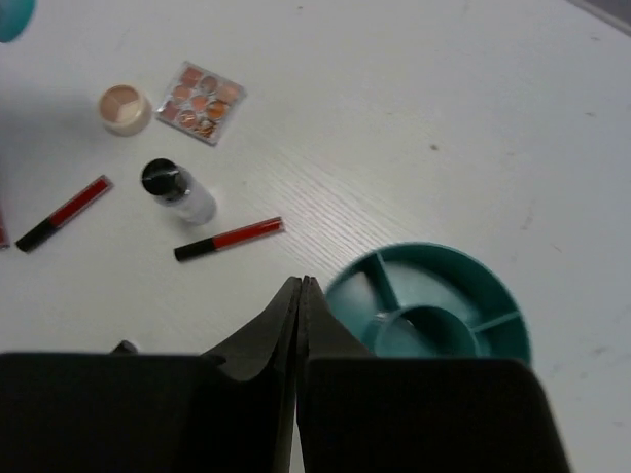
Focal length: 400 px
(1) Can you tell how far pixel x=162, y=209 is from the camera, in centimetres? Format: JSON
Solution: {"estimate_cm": 39.1}
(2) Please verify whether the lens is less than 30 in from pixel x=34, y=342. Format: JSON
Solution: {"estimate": true}
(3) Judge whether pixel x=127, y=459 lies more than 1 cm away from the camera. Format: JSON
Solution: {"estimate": true}
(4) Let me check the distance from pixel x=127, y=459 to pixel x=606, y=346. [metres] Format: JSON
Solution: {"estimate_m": 0.426}
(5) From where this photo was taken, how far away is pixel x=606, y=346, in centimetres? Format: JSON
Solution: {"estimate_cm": 34.7}
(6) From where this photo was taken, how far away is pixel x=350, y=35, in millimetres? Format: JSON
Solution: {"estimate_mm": 420}
